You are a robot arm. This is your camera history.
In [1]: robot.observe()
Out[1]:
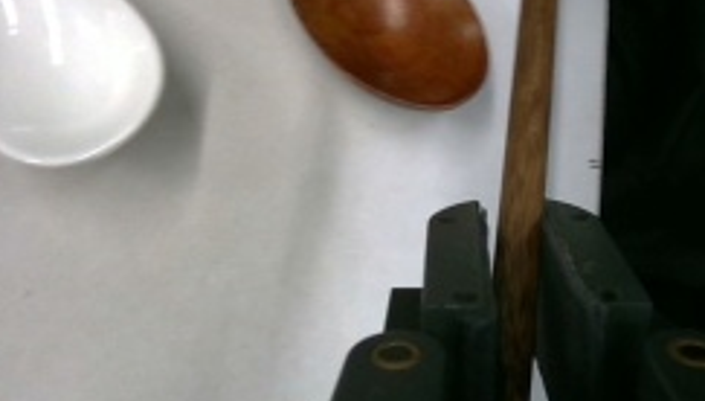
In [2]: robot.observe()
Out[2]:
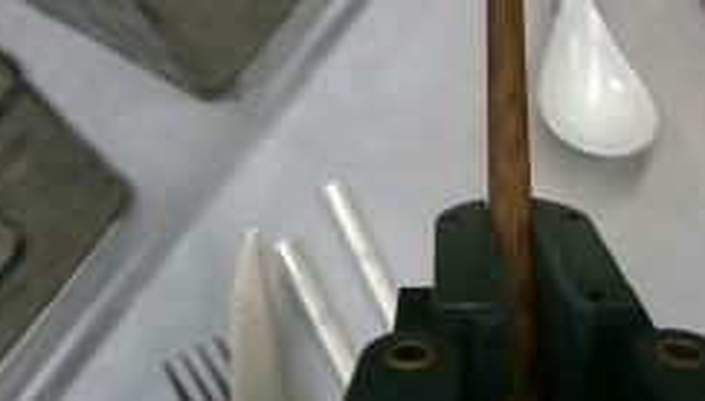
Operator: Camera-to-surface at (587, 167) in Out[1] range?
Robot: about 6.8 inches
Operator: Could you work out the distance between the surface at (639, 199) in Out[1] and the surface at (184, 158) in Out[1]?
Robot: about 6.0 inches
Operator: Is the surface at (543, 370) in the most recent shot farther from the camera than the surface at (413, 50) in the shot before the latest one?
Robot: no
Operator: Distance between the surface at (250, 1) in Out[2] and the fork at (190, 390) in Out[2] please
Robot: about 5.4 inches
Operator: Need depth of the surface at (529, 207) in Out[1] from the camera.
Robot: about 3.8 inches
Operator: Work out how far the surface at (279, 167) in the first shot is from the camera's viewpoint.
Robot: about 6.7 inches
